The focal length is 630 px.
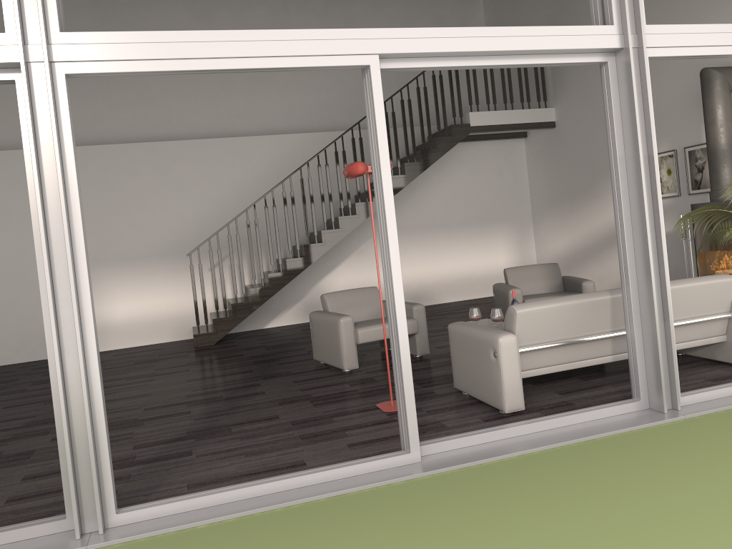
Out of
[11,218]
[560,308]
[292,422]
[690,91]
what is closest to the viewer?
[560,308]

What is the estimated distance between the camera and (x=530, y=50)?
3617mm

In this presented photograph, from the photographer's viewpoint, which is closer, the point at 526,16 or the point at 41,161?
the point at 41,161

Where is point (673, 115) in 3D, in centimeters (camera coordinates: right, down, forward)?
(378, -165, 779)

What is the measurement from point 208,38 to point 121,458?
2.71 meters

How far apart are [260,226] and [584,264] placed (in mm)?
5082

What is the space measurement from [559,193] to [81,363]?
876 cm

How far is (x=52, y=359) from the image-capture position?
2998 millimetres

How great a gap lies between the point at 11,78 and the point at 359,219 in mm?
6541

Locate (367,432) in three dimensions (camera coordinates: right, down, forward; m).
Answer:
(0.01, 1.18, 4.09)

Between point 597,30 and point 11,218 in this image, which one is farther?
point 11,218

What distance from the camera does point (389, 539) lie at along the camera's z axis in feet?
8.64

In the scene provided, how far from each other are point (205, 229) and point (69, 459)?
6967 millimetres

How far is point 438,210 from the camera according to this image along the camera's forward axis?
10706 millimetres

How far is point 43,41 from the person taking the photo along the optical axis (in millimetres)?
2882

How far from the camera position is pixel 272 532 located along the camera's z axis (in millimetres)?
2807

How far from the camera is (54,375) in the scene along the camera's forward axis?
3000mm

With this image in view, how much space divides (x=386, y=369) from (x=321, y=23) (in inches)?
292

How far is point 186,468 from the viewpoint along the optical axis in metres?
3.78

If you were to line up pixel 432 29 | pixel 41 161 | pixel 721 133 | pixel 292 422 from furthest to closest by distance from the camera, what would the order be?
pixel 721 133 → pixel 292 422 → pixel 432 29 → pixel 41 161

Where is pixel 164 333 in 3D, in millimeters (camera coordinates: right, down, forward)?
(-3023, 1250, 9483)

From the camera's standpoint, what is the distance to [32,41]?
2.91m

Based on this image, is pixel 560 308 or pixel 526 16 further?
pixel 526 16
